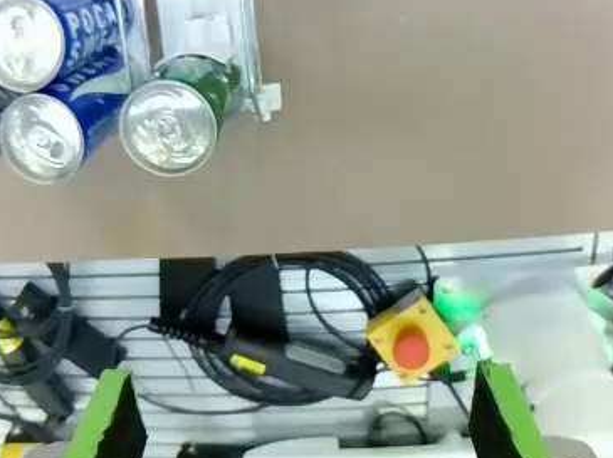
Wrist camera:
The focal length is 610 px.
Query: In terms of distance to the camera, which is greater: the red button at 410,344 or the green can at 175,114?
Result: the red button
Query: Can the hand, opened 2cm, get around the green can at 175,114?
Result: no
